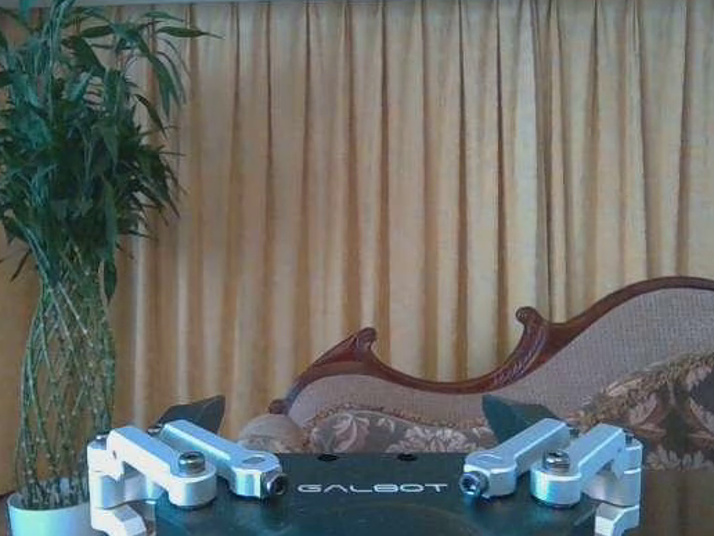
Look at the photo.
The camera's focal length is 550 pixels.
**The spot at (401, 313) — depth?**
243.9cm.

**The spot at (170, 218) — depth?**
246.4cm.

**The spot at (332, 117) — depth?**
247.6cm.

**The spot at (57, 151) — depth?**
166.0cm.

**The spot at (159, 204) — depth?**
210.5cm.

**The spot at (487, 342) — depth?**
240.6cm.

